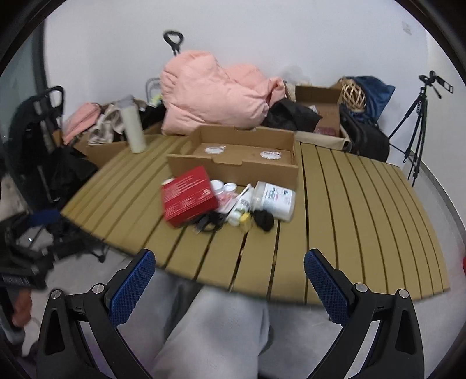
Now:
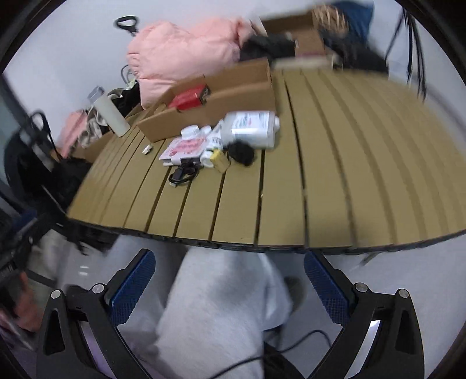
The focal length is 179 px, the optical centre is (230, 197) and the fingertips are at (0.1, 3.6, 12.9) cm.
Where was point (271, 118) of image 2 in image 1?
[293, 197]
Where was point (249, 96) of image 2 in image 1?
[278, 170]
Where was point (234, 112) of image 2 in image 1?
[264, 183]
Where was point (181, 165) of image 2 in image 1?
[207, 215]
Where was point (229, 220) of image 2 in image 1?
[248, 272]
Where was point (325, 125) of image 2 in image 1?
[329, 203]
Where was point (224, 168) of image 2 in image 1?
[247, 229]
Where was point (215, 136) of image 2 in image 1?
[244, 198]
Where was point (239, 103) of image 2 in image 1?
[268, 174]
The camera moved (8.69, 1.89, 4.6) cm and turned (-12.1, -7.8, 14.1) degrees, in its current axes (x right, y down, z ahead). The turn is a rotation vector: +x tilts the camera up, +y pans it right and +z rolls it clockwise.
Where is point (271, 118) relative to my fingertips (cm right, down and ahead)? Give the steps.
Same point in image 1: (293, 197)
Lens distortion: small
With the camera's turn undone = (293, 197) rotated by (12.1, 7.8, -14.1) degrees = (317, 138)
Shift in x = 317 - 271 = 46 px
Pixels from centre = 317 - 230 = 87 px
Depth = (focal length × move right - pixels from centre × move ahead) / shift = (179 × 8.69 - 87 × 4.6) / 46 = (1555.51 - 400.2) / 46 = 1155.31 / 46 = 25.1 cm
Right of the camera ≈ 6.4 cm
Down from the camera ≈ -12.1 cm
From the fingertips = (right, down, depth) - fingertips = (6.4, -12.1, 25.1) - (0.1, 3.6, 12.9) = (6.3, -15.7, 12.2) cm
Between the fingers? no
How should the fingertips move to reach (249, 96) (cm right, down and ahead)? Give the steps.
Same point in image 1: (278, 170)
Lens distortion: large, but it has little effect on this depth
With the camera's turn undone = (278, 170) rotated by (12.1, 7.8, -14.1) degrees = (295, 112)
Shift in x = 295 - 249 = 46 px
Pixels from centre = 295 - 230 = 65 px
Depth = (focal length × move right - pixels from centre × move ahead) / shift = (179 × 8.69 - 65 × 4.6) / 46 = (1555.51 - 299) / 46 = 1256.51 / 46 = 27.3 cm
Right of the camera ≈ 3.3 cm
Down from the camera ≈ -17.2 cm
From the fingertips = (right, down, depth) - fingertips = (3.3, -17.2, 27.3) - (0.1, 3.6, 12.9) = (3.2, -20.8, 14.4) cm
Between the fingers? no
